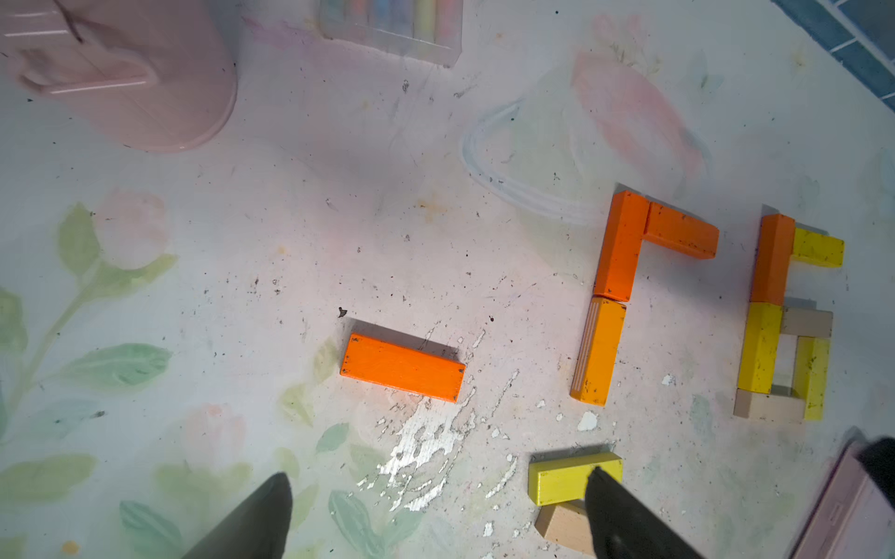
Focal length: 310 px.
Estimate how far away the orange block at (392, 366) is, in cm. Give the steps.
True size ≈ 8.8 cm
Edges: (345, 353), (460, 385)
Apparent size = sqrt((460 - 345)^2 + (385 - 353)^2) = 119 px
Depth = focal length * true size / apparent size = 310 * 8.8 / 119 = 22.9 cm
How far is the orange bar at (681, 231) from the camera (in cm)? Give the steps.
True size ≈ 3.3 cm
Edges: (675, 250), (687, 215)
Apparent size = sqrt((687 - 675)^2 + (250 - 215)^2) = 37 px
Depth = focal length * true size / apparent size = 310 * 3.3 / 37 = 27.6 cm
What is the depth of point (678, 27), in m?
0.304
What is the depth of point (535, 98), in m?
0.265
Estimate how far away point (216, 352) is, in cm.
20.8
